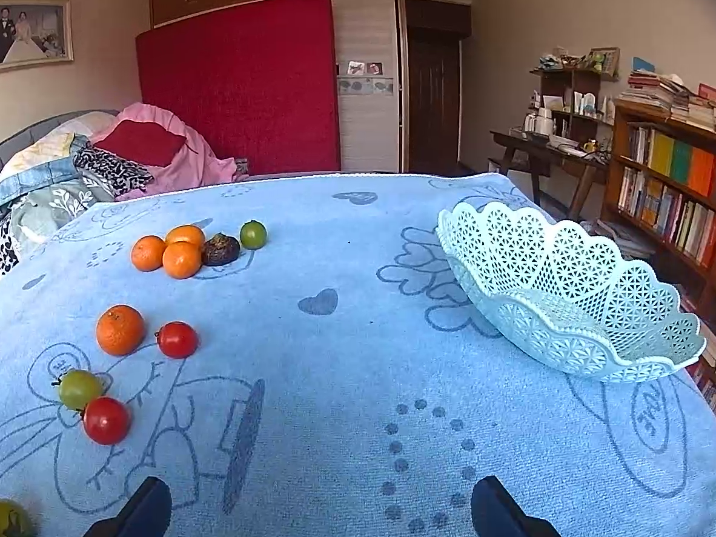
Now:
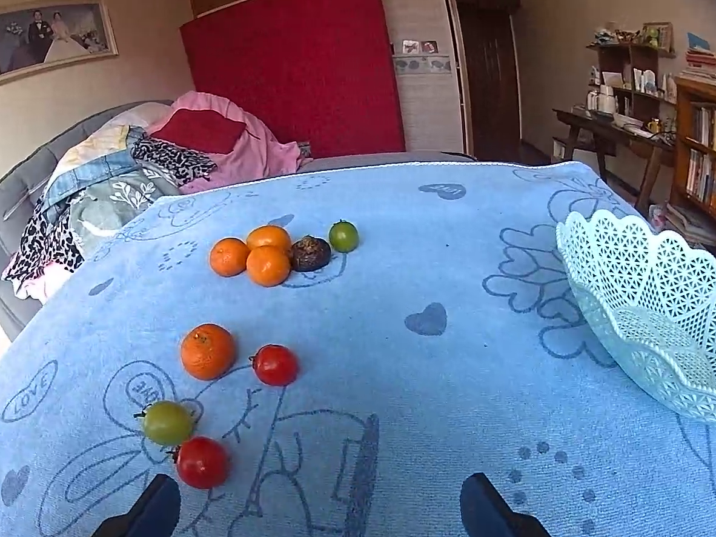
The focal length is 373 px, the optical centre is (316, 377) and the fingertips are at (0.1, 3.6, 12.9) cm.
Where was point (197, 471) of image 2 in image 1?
[101, 429]
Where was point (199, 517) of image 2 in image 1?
[101, 470]
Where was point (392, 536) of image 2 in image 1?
[271, 481]
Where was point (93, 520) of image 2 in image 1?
[11, 480]
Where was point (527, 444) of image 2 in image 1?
[404, 402]
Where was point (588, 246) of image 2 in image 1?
[478, 234]
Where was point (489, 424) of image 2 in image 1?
[369, 386]
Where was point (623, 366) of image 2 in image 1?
[508, 336]
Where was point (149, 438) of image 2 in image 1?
[65, 406]
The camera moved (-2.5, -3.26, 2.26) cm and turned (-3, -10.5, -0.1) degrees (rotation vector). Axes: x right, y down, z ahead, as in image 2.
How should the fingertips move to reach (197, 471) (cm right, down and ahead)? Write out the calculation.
Match in image 1: (101, 429)
Lens distortion: large, but it has little effect on this depth
Without the rotation = (101, 429) rotated by (3, 10.5, 0.1) degrees = (185, 405)
Shift in y = 405 - 471 = -66 px
Pixels from centre = 405 - 377 = 28 px
Depth = (focal length × move down - pixels from centre × move ahead) / shift = (373 × (-3.26) - 28 × 2.26) / (-66) = (-1215.98 - 63.28) / (-66) = -1279.26 / (-66) = 19.4 cm
Right of the camera ≈ -6.6 cm
Down from the camera ≈ 5.2 cm
From the fingertips = (right, down, depth) - fingertips = (-6.6, 5.2, 19.4) - (0.1, 3.6, 12.9) = (-6.7, 1.6, 6.5) cm
Between the fingers? no
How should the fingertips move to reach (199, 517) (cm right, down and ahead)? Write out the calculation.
Match in image 1: (101, 470)
Lens distortion: large, but it has little effect on this depth
Without the rotation = (101, 470) rotated by (3, 10.5, 0.1) degrees = (186, 443)
Shift in y = 443 - 517 = -74 px
Pixels from centre = 443 - 377 = 66 px
Depth = (focal length × move down - pixels from centre × move ahead) / shift = (373 × (-3.26) - 66 × 2.26) / (-74) = (-1215.98 - 149.16) / (-74) = -1365.14 / (-74) = 18.4 cm
Right of the camera ≈ -6.3 cm
Down from the camera ≈ 7.6 cm
From the fingertips = (right, down, depth) - fingertips = (-6.3, 7.6, 18.4) - (0.1, 3.6, 12.9) = (-6.4, 4.0, 5.5) cm
Between the fingers? no
